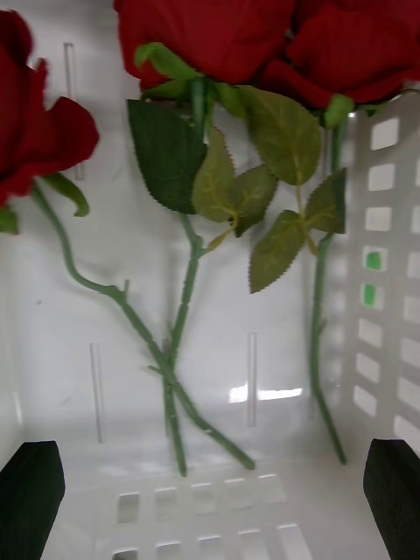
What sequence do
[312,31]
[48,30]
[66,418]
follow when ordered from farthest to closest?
[66,418]
[48,30]
[312,31]

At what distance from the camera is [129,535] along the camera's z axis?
0.21m

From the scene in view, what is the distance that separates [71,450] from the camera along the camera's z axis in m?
0.24

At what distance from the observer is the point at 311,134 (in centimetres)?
18.1

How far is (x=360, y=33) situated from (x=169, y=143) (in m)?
0.10

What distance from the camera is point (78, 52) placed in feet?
0.63

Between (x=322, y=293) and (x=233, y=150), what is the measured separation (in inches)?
4.51

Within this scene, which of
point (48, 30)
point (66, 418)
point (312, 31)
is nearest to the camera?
point (312, 31)

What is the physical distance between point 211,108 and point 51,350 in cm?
17.4

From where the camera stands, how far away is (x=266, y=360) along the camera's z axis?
244 mm

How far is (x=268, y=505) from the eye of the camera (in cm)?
23.1

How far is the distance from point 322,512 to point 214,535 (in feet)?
0.24

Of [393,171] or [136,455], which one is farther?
[136,455]

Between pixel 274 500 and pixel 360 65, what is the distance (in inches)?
10.39

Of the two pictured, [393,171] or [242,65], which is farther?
[393,171]

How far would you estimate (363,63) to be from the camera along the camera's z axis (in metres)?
0.16

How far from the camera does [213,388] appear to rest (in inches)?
9.54

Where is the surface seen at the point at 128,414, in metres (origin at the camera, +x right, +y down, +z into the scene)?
(-0.053, 0.092, 0.237)

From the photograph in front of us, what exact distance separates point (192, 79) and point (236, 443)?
0.24 m

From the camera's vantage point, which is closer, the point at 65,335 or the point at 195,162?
the point at 195,162

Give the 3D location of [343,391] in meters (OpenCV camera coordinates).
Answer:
(0.102, 0.082, 0.253)

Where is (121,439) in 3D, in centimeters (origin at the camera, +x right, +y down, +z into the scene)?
(-5.9, 11.1, 24.0)

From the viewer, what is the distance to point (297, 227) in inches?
8.54
